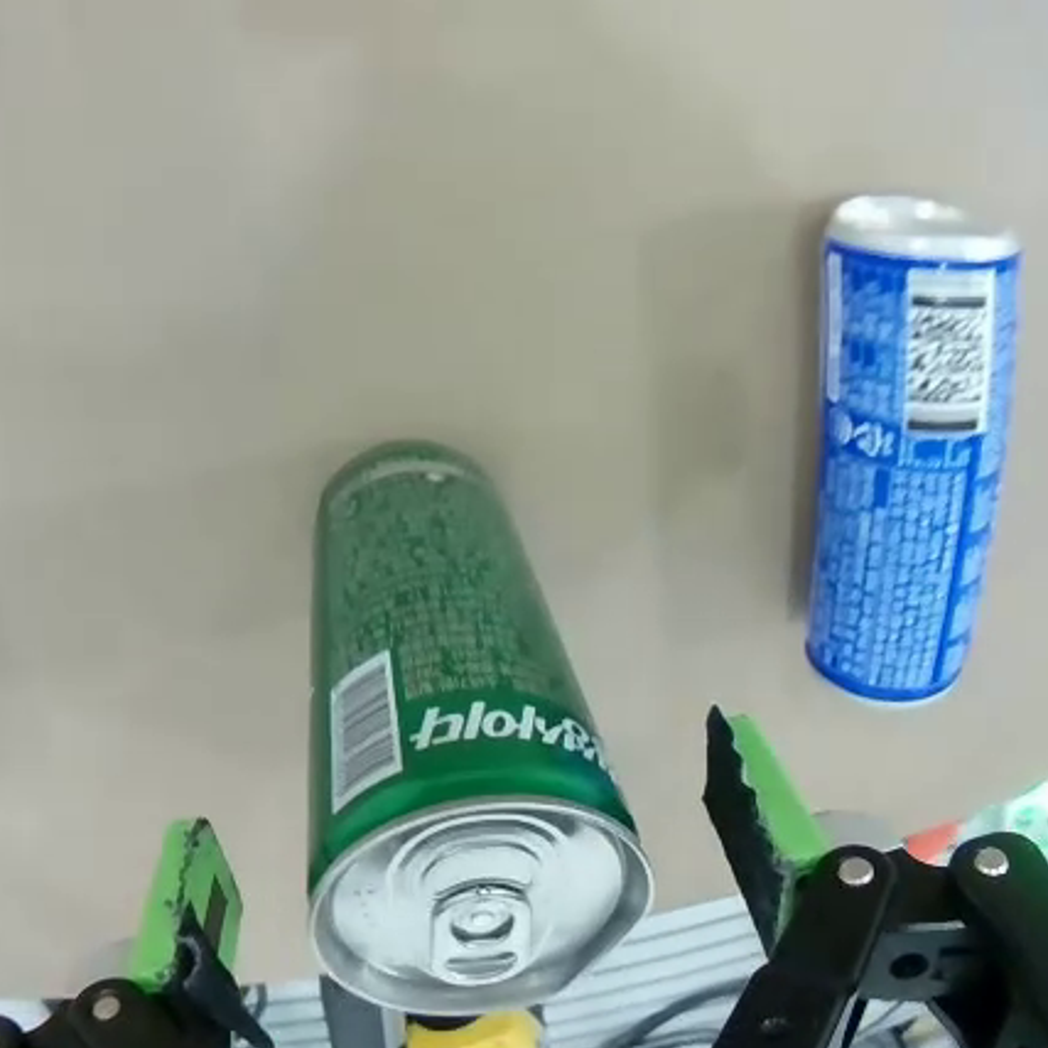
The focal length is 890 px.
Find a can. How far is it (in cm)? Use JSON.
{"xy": [477, 857], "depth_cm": 11.6}
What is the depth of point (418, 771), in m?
0.119
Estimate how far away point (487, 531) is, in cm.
18.6
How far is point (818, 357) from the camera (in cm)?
22.1
